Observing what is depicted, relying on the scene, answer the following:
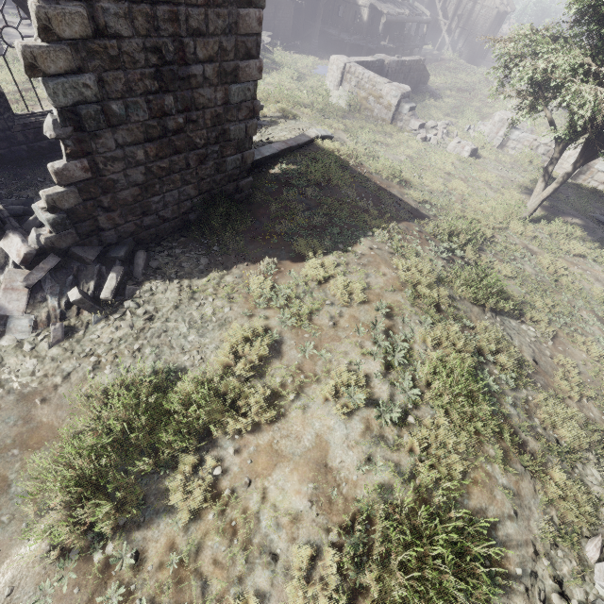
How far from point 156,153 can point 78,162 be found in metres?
1.51

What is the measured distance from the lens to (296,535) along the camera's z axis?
3.84 m

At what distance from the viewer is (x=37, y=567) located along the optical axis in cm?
361

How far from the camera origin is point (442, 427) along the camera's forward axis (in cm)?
441

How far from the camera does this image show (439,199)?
1273 cm

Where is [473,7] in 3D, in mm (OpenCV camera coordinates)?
(24619, -42389, 43406)

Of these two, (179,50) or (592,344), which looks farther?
(592,344)

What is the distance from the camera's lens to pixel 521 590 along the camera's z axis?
12.0ft

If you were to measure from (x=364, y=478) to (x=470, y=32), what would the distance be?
63433 millimetres

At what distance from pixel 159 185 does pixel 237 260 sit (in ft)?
7.92

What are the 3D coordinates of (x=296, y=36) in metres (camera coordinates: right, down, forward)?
(-0.61, -31.17, 35.44)

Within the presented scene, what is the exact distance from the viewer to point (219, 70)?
6312mm

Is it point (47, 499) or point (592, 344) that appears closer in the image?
point (47, 499)

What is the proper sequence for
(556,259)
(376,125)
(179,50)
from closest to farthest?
(179,50) < (556,259) < (376,125)

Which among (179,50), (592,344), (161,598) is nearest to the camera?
(161,598)

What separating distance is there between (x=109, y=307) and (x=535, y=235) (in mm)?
14630

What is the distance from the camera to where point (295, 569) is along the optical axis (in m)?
3.56

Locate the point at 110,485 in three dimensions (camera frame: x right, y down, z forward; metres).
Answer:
(-2.52, 2.42, 3.98)

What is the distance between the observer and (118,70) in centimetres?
500

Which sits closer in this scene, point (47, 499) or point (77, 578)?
point (77, 578)

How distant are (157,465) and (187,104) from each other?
22.2ft

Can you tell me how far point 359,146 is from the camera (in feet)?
46.3

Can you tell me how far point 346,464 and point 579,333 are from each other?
823cm
